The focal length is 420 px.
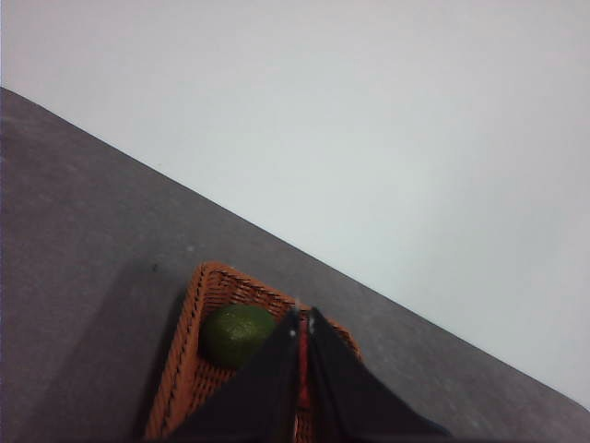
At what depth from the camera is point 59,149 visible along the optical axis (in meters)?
0.585

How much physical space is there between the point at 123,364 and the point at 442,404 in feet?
1.533

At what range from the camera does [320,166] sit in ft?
2.444

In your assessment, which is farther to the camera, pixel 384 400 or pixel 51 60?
pixel 51 60

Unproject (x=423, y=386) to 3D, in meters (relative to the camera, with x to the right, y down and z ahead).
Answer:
(0.175, 0.247, 0.630)

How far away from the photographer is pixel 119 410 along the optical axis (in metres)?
0.304

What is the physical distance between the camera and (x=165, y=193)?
671mm

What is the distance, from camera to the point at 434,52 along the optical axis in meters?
0.684

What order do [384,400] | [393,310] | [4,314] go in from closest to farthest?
[384,400]
[4,314]
[393,310]

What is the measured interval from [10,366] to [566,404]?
111.7 centimetres

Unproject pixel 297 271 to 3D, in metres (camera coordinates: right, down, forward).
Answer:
(-0.017, 0.087, 0.716)

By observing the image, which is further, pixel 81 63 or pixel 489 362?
pixel 489 362

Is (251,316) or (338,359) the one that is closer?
(338,359)

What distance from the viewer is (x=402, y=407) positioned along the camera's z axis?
77 mm

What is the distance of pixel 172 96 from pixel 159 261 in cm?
31.1

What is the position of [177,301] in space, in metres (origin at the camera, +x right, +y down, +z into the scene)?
(-0.139, 0.086, 0.450)

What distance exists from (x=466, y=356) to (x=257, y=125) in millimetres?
616

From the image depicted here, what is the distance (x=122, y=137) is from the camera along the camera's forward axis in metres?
0.696

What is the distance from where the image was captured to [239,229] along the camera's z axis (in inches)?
28.42

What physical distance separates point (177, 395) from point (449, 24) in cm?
66.2

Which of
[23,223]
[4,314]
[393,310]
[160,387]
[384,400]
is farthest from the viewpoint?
[393,310]

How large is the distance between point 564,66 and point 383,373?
591 millimetres

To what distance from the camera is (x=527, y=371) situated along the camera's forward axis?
0.985 m
